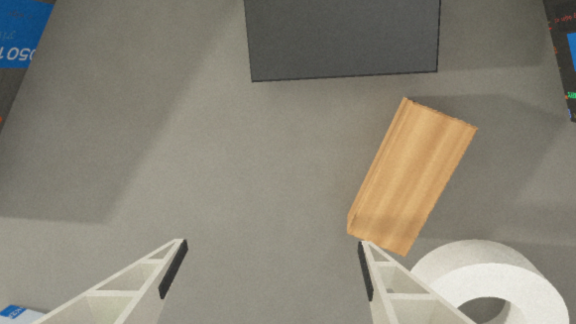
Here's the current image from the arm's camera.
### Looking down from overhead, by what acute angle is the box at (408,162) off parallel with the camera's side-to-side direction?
70 deg

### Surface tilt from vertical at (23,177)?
90 deg

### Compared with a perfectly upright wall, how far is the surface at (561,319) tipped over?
90 deg

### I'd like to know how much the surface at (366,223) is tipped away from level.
0 deg

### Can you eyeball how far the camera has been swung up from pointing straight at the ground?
19 deg

